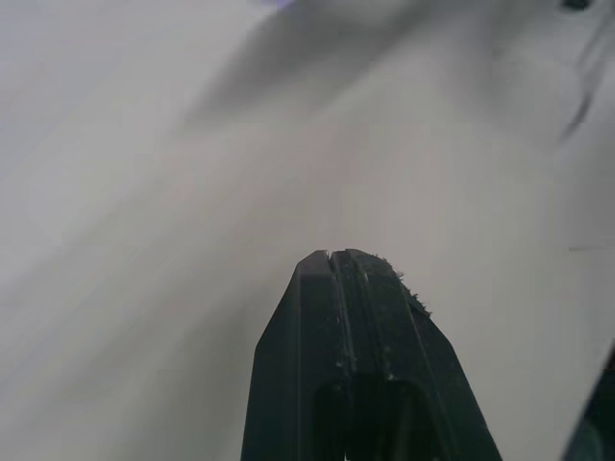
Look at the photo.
At what distance from the camera does point [306, 307] appear (centimeters)? No need to be exact.
7 cm.
Which is the more distant of point [429, 400] and point [339, 258]?
Point [339, 258].
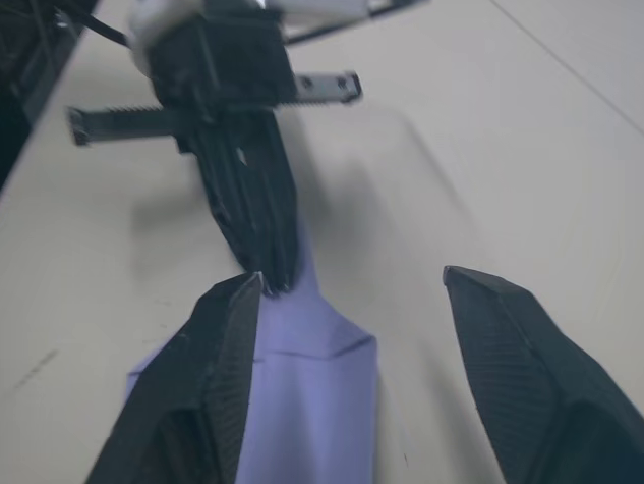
At what distance from the camera does point [240, 62] appear (centimeters)? No need to be exact.
13 cm.
Which is the more distant of point [126, 123] and point [252, 308]?
Point [126, 123].
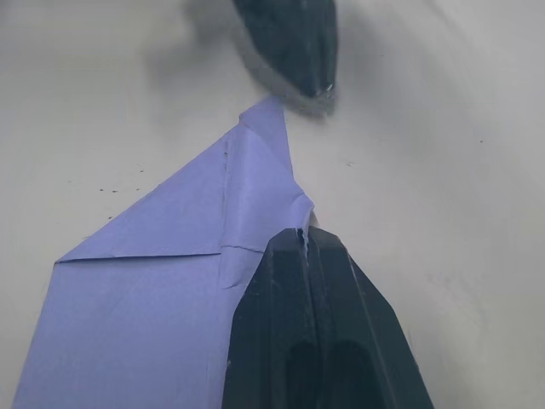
At what distance from the camera does point [125, 395] appear (centimeters)? No need to be exact.
8 cm.
Which is the more distant of point [73, 186] and point [211, 342]?
Point [73, 186].
